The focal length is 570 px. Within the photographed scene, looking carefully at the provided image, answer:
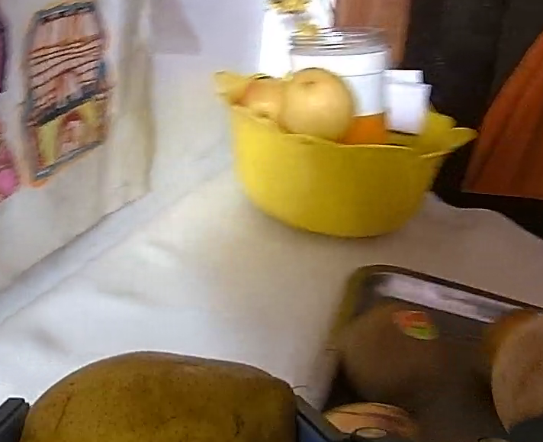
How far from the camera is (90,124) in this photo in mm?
340

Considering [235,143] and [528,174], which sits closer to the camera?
[235,143]

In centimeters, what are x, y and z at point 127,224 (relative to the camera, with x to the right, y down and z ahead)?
(-11.0, 0.2, 42.5)

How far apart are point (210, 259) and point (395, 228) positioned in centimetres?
16.2

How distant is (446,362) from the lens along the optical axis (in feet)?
0.965

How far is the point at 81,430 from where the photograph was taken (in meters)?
0.113

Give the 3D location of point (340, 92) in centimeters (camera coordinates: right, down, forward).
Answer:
(4.9, -8.7, 38.0)

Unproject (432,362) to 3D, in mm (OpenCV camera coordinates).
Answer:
(88, 72, 287)

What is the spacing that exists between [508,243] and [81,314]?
0.396 meters

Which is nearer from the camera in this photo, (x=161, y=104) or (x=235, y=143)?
(x=161, y=104)

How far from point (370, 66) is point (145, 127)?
0.585 ft

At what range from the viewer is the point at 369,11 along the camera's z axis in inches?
21.14

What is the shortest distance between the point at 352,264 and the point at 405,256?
5.5 cm

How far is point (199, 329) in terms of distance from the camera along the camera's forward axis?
13.50 inches

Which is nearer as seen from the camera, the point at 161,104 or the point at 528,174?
the point at 161,104

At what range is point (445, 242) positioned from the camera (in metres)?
0.496

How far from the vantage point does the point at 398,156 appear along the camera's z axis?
392 mm

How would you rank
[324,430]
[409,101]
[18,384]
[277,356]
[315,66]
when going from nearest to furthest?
[324,430] → [18,384] → [277,356] → [315,66] → [409,101]

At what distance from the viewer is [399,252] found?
0.469 m

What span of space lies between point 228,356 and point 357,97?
0.720ft

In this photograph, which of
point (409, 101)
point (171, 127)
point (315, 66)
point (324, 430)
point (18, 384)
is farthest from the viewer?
point (409, 101)

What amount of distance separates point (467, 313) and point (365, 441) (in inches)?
12.56

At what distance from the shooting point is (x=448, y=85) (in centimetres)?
76.8
